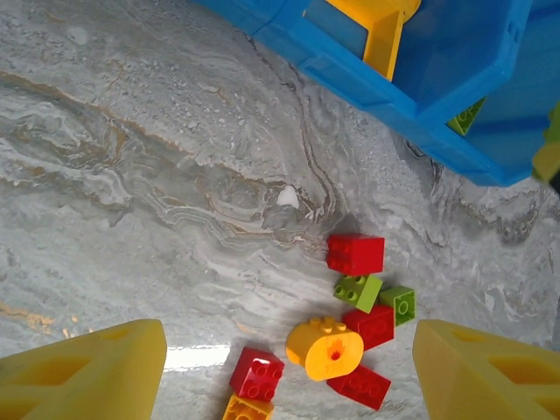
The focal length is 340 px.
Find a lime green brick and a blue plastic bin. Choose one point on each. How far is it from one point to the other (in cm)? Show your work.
Lime green brick: at (359, 290), depth ~ 30.1 cm
Blue plastic bin: at (461, 45), depth ~ 27.0 cm
Offset across the image ~ 21.5 cm
Depth offset = 30.1 - 27.0 = 3.1 cm
Total distance = sqrt(offset across the image**2 + depth offset**2) = sqrt(21.5**2 + 3.1**2) = 21.7 cm
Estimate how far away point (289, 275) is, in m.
0.295
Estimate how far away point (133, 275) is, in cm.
23.0
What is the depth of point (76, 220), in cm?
21.0
